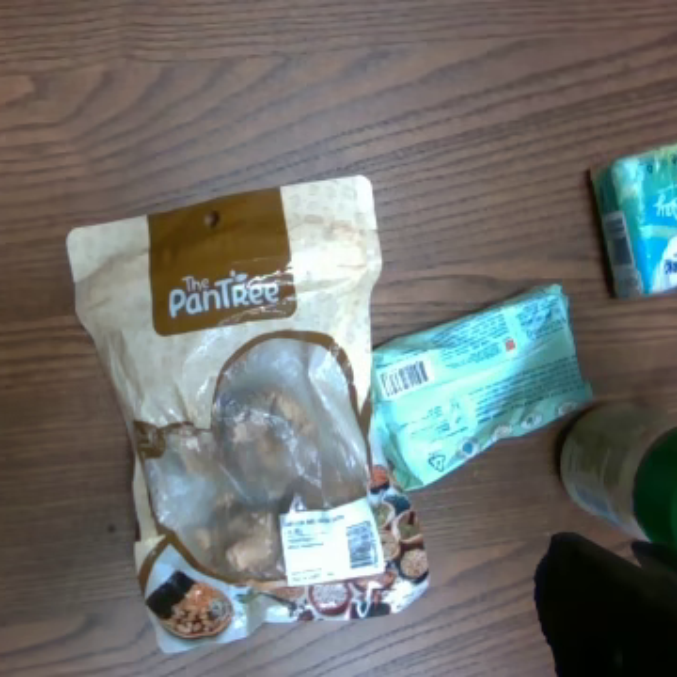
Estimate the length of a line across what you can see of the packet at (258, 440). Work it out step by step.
Real size ≈ 21.4 cm
Endpoints: (215, 200), (291, 620)
Size in the image = √((291 − 215)² + (620 − 200)²) = 427 px
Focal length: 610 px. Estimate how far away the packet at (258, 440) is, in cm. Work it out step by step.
Depth = focal length × real size ÷ size in the image = 610 × 21.4 ÷ 427 = 30.6 cm
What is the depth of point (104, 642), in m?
0.332
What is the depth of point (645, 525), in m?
0.285
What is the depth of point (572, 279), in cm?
34.7
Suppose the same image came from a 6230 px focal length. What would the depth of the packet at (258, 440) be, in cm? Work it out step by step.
Depth = focal length × real size ÷ size in the image = 6230 × 21.4 ÷ 427 = 312.2 cm
